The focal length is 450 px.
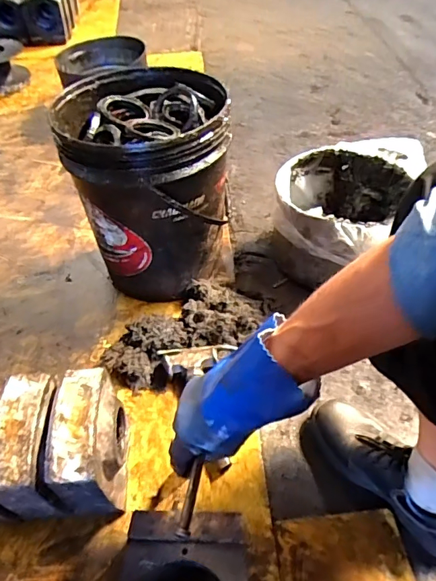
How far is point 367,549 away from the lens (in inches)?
25.38

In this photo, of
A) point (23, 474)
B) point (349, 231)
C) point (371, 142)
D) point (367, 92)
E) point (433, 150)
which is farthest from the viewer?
point (367, 92)

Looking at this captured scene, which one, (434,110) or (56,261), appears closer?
(56,261)

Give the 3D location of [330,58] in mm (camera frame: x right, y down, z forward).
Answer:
(542, -1116, 2151)

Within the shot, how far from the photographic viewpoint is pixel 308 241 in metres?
0.862

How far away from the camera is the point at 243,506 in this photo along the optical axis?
689mm

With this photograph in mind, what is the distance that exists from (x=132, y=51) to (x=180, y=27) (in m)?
0.999

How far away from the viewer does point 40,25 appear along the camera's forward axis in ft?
7.268

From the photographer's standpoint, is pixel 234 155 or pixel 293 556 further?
pixel 234 155

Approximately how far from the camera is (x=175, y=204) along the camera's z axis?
0.757 metres

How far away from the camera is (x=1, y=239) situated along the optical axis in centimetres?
113.1

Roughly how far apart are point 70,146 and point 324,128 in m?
1.087

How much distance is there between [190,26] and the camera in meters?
2.486

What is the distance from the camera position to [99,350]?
2.928 feet

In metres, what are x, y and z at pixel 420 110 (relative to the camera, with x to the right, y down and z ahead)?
(0.749, -0.665, 1.650)

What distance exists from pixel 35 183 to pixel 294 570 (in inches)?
45.87

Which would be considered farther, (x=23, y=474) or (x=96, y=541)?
(x=96, y=541)

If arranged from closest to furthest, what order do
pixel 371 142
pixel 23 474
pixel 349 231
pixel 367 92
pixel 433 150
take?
pixel 23 474 < pixel 349 231 < pixel 371 142 < pixel 433 150 < pixel 367 92

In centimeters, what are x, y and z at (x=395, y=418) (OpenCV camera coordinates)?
(31.0, 22.4, 78.1)

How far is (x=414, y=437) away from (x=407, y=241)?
529 mm

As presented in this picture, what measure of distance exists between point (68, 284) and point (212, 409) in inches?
25.52

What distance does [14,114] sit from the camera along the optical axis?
1.635 metres

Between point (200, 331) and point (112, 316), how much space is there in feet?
0.708
